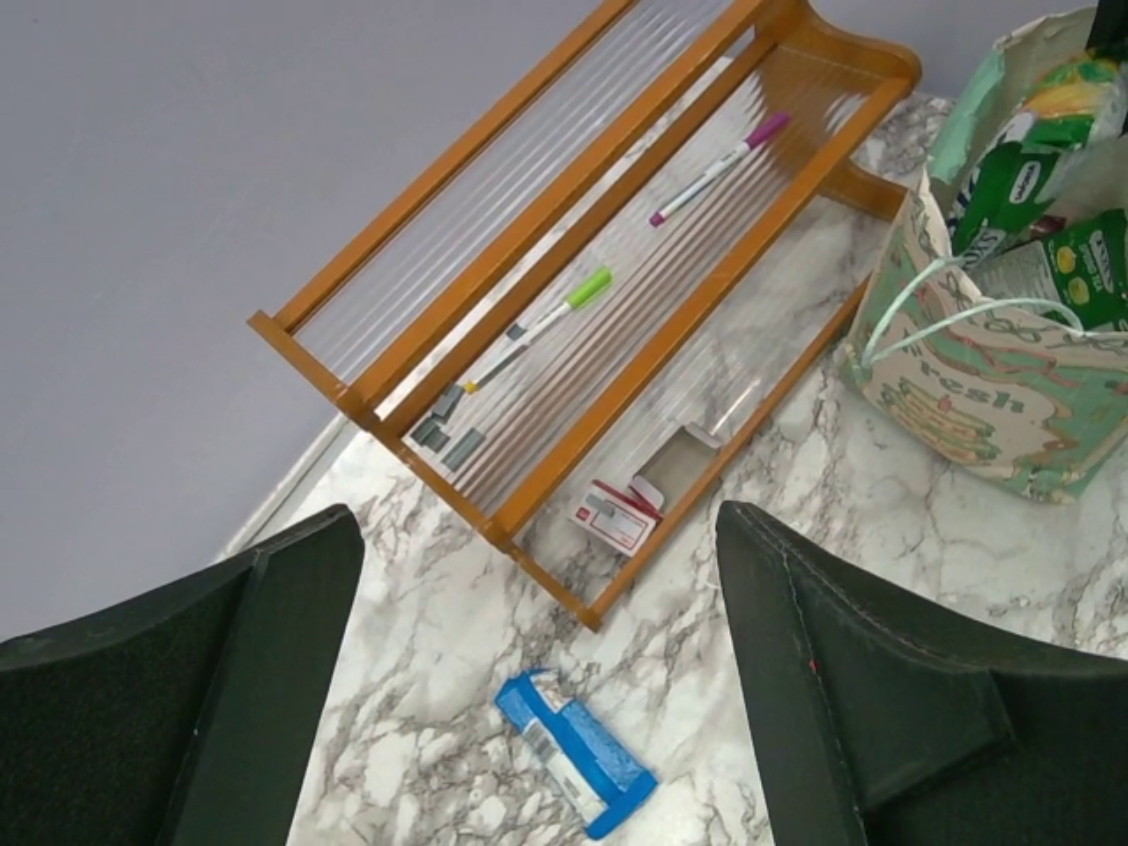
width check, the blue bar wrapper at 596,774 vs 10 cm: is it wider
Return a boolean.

false

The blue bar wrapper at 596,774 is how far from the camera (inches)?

19.7 in

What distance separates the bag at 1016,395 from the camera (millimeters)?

405 mm

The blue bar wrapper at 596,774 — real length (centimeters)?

13.2 cm

